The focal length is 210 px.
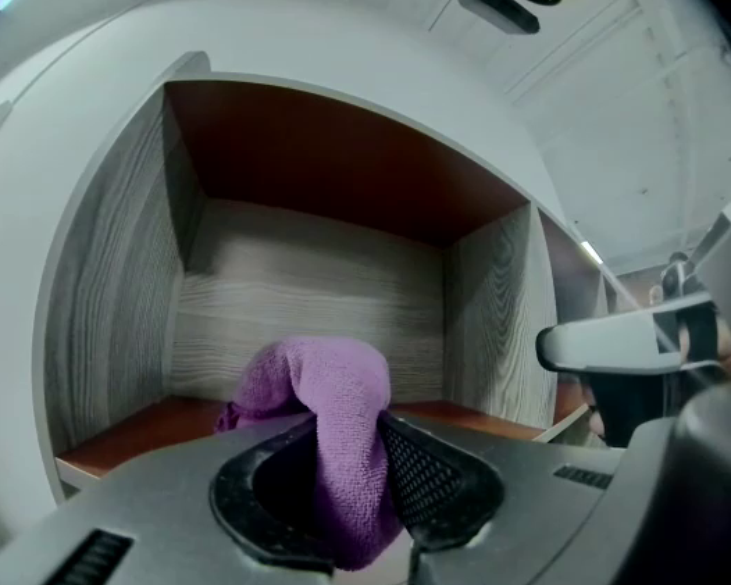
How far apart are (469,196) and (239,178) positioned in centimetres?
21.4

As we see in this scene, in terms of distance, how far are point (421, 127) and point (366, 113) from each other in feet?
0.130

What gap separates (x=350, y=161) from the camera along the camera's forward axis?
0.498ft

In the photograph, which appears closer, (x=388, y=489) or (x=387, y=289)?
(x=388, y=489)

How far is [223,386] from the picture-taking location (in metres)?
0.154

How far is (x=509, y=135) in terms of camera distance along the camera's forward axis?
20.08 inches

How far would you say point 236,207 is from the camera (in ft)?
0.635

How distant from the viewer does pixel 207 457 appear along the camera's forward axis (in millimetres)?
39

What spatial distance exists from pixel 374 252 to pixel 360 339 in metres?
0.103

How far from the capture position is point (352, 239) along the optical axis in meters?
0.238

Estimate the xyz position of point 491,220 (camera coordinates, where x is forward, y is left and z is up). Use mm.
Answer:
(210, -139, 81)

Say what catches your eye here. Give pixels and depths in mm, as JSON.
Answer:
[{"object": "purple cloth", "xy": [325, 374], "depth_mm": 82}]

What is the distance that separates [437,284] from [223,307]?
25.2 cm

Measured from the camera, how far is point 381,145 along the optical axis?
0.135 metres

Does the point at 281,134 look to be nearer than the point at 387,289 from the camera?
Yes

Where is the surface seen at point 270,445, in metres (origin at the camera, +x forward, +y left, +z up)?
(0.056, 0.032, -0.051)

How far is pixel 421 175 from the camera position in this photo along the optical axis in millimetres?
162

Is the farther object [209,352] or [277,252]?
[277,252]
